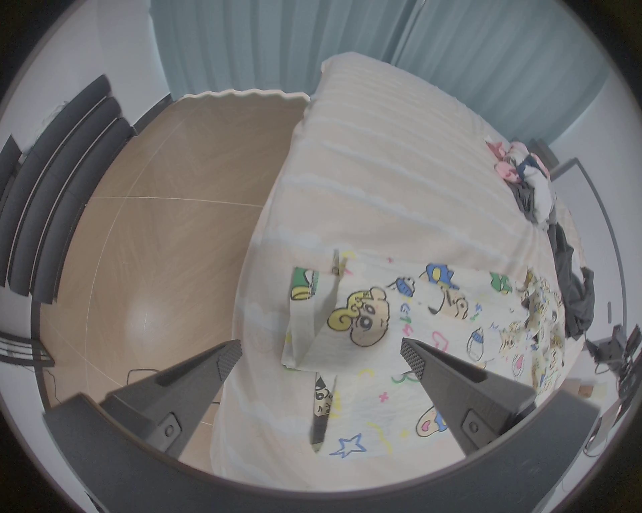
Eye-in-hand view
Q1. Depth of the surface at (234, 285) from the viewer? Reply in plain English.
A1. Somewhere near 21.1 inches.

Q2. Depth of the surface at (455, 246) from the viewer? Reply in plain English.
A2. Somewhere near 7.5 inches.

Q3. Depth of the surface at (242, 133) from the viewer? Reply in plain English.
A3. Somewhere near 30.6 inches.

Q4. Depth of the surface at (397, 153) from the viewer? Reply in plain English.
A4. Somewhere near 9.3 inches.

Q5. Depth of the surface at (184, 296) from the viewer? Reply in plain English.
A5. Somewhere near 19.2 inches.

Q6. Depth of the surface at (249, 231) from the viewer? Reply in plain English.
A6. Somewhere near 23.7 inches.

